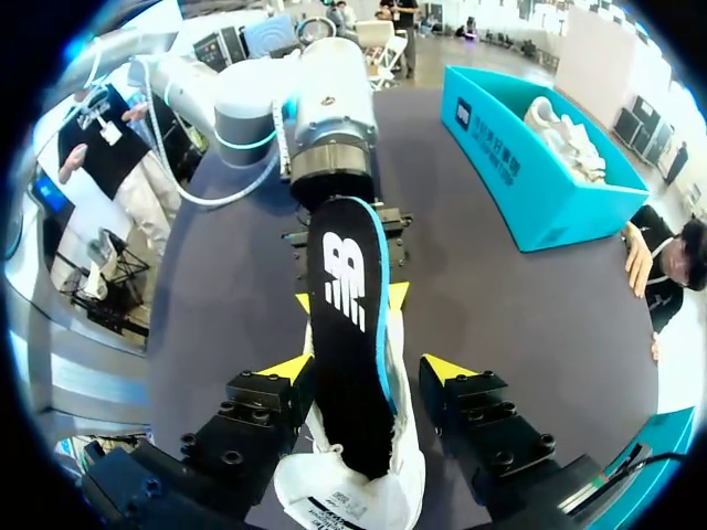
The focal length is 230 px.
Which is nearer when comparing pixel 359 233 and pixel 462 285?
pixel 359 233

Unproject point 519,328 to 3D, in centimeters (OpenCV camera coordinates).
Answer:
(18.4, 7.0, 23.5)

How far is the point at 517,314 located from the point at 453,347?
0.095m

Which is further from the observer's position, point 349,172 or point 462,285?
point 462,285

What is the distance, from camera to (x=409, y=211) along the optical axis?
1.055 ft

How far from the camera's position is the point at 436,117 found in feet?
1.445

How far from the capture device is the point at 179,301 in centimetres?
29.6

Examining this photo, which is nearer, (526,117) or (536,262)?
(536,262)

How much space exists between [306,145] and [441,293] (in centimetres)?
22.9

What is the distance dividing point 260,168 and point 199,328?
0.331 metres

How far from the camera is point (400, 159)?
375 millimetres

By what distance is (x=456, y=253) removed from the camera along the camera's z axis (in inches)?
11.28

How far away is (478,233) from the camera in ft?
0.972

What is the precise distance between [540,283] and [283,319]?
34.4 cm

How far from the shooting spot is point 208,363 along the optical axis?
250 millimetres

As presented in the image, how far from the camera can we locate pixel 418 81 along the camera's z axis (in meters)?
2.239

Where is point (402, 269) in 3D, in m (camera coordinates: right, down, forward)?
(0.032, -0.001, 0.219)
